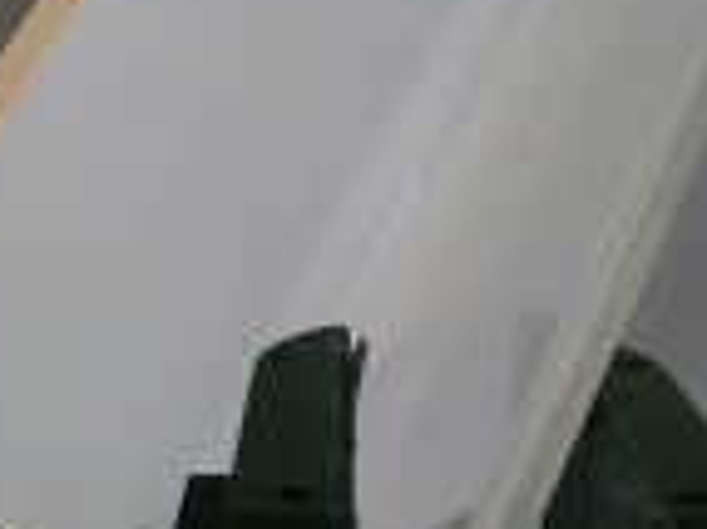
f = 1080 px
Compared to the spot at [635, 328], how much farther from the lens is the spot at [145, 412]? Tell me briefly.
=> Estimated 58 mm.
So how far away from us is the spot at [383, 150] in this picture? Tell me briefly.
=> Roughly 366 mm from the viewpoint.
What's the distance to the spot at [165, 393] from the camera position? Answer in a sentence.
=> I'd estimate 350 mm.
Which is at a greater distance from the camera, the spot at [150, 462] or the spot at [585, 521]? Tell me briefly.
=> The spot at [150, 462].
How far into the scene is the spot at [566, 86], counting from the camera? Tell me briefly.
=> 347 mm.
How distant is the spot at [150, 462] from the spot at [383, 150]? Tell me briefly.
=> Around 129 mm, point to point.
